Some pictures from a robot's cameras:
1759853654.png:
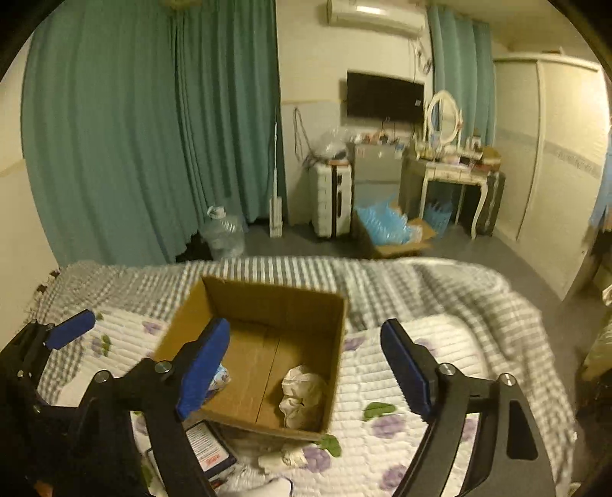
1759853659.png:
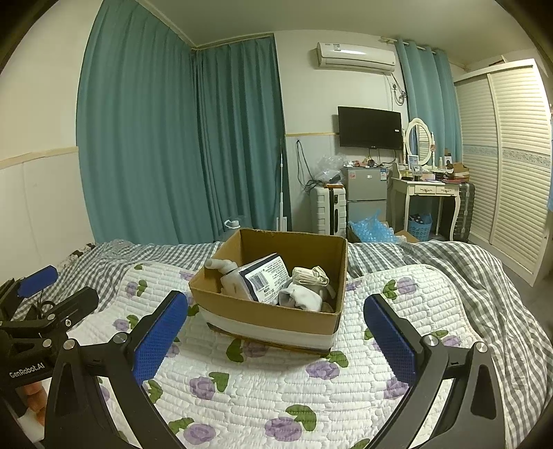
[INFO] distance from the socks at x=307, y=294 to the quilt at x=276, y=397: 16.2 cm.
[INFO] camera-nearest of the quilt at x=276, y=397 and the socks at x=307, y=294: The quilt.
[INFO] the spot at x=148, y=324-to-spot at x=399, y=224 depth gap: 186.8 cm.
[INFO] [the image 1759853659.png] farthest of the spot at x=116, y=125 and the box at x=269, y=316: The spot at x=116, y=125.
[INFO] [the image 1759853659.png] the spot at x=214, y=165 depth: 220.3 cm.
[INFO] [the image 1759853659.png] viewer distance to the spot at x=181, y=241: 173.6 cm.
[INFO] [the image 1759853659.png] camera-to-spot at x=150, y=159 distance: 128.7 cm.
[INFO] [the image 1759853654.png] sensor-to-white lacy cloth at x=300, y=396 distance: 27.8 cm.
